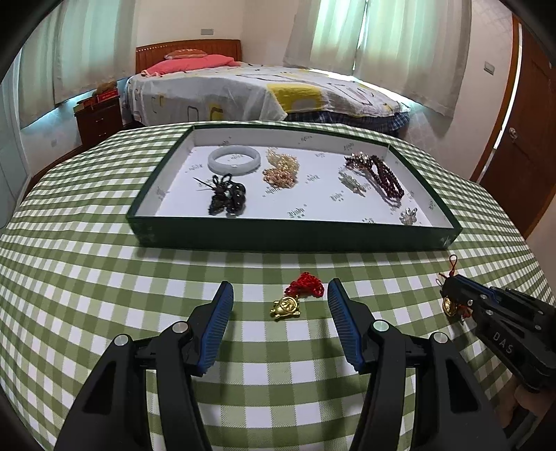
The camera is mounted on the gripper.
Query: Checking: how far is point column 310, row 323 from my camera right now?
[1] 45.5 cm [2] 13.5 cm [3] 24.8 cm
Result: 2
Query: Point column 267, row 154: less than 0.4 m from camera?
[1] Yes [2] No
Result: 1
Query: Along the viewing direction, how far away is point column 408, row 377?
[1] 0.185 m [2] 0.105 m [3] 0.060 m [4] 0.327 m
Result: 2
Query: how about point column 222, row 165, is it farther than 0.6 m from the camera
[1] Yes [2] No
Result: 2
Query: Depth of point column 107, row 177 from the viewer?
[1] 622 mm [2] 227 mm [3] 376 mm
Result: 2
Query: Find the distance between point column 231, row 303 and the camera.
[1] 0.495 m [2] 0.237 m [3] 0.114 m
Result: 3
